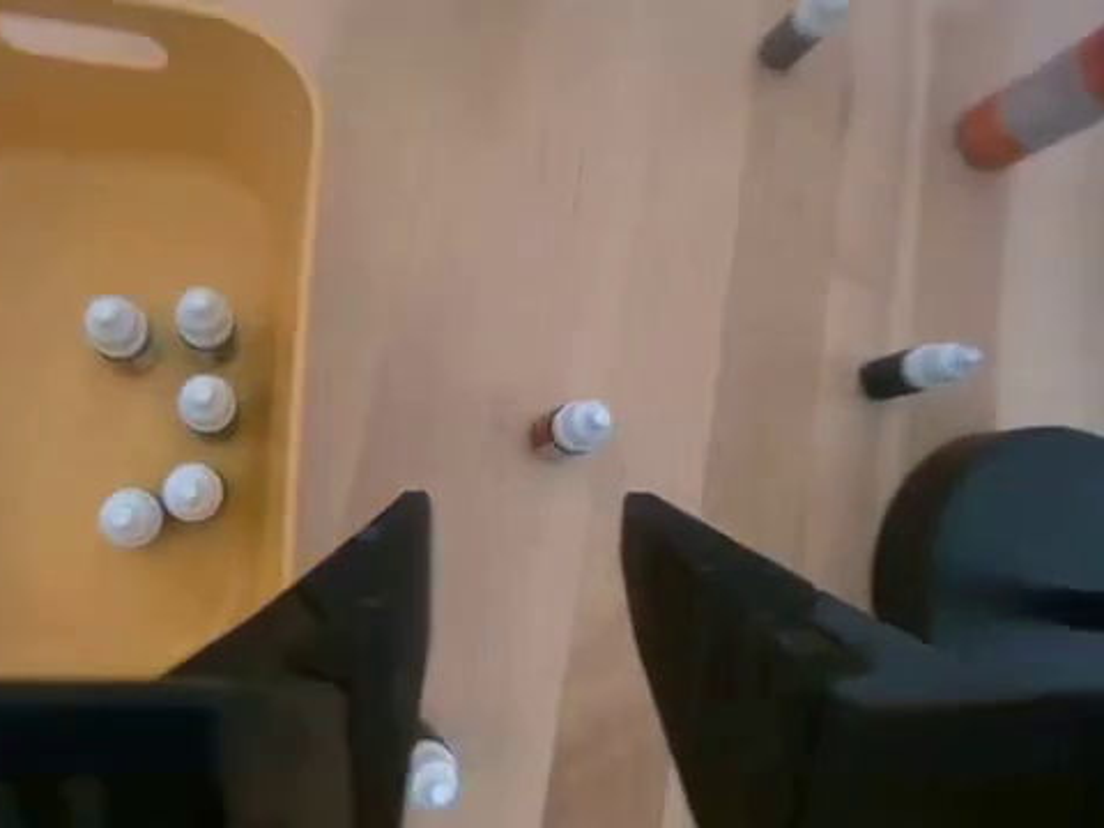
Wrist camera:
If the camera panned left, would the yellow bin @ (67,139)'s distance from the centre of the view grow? no
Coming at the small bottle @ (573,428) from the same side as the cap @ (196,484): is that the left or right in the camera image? left
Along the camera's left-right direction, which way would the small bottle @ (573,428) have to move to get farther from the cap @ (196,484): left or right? right
